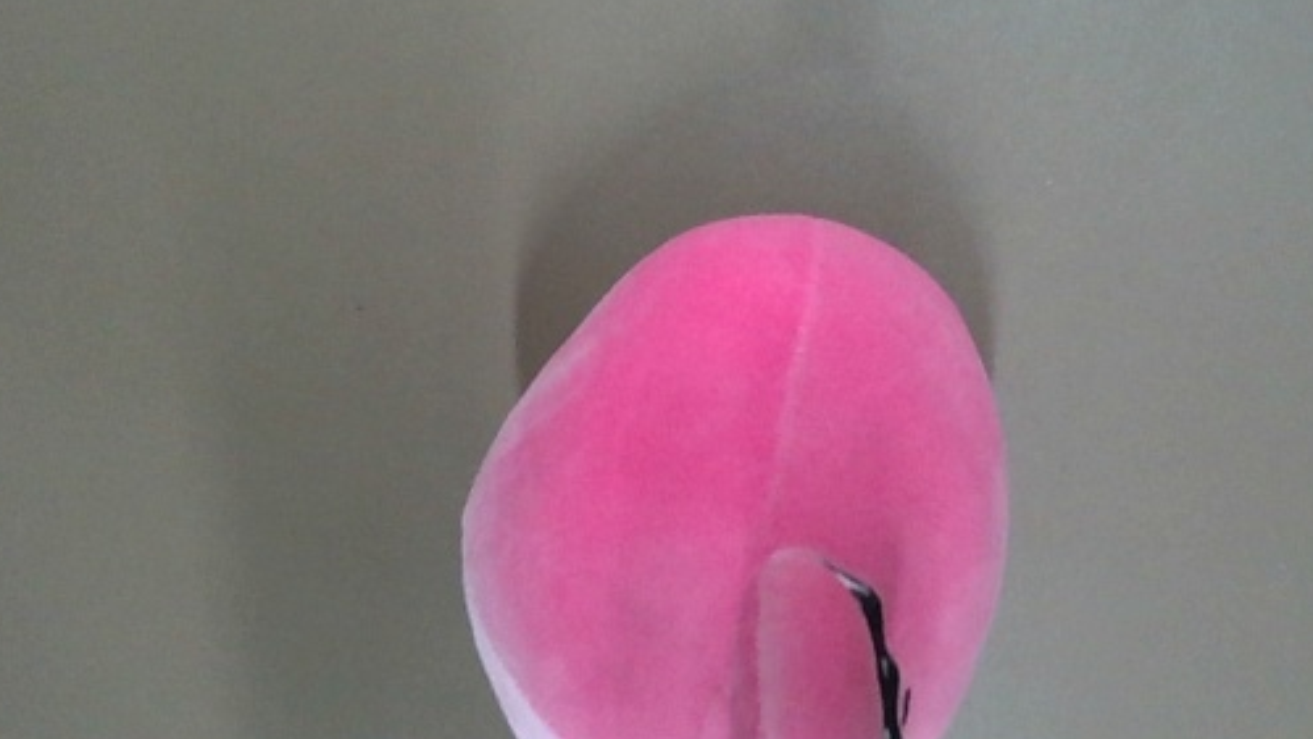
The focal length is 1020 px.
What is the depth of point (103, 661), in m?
0.386
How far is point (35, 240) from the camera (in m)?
0.328
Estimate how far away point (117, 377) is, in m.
0.342
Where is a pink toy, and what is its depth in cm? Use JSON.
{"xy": [735, 522], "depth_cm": 19.4}
